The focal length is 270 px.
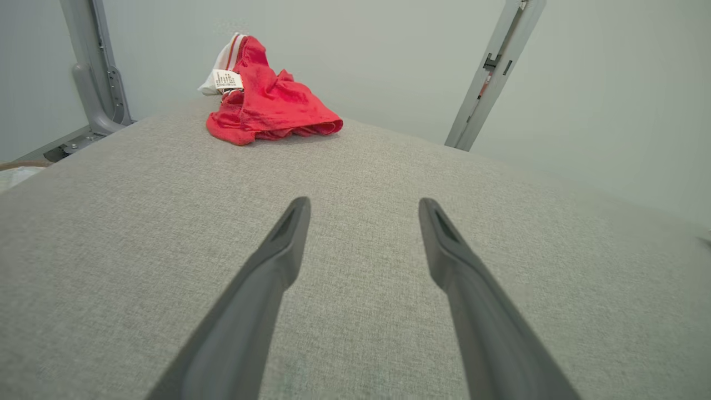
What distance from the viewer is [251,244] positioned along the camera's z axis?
0.695 ft

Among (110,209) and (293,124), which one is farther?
(293,124)

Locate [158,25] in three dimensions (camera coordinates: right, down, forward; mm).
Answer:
(-510, -428, 671)

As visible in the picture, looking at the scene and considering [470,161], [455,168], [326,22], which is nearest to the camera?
[455,168]

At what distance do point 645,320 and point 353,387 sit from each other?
27.7 cm

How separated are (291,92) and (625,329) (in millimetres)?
443

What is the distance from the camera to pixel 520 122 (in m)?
0.711

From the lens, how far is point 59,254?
0.174 meters

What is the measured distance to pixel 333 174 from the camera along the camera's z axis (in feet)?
1.000

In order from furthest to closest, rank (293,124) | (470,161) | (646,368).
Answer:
(470,161) > (293,124) > (646,368)

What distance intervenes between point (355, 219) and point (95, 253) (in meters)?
0.197

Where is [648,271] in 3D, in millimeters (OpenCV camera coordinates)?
(332, 92, 288)

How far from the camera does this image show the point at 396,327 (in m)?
0.187

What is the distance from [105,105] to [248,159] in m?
0.789

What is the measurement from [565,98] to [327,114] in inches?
25.83

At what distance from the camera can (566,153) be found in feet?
2.434

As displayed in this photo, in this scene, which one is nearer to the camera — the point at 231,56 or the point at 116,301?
the point at 116,301

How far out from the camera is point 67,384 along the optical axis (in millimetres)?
128

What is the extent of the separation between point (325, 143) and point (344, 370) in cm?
26.6

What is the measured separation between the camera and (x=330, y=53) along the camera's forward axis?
670mm

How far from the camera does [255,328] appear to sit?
0.062 meters

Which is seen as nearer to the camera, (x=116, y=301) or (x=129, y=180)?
(x=116, y=301)

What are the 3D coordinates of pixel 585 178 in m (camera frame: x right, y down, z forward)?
(0.675, -0.038, 0.774)
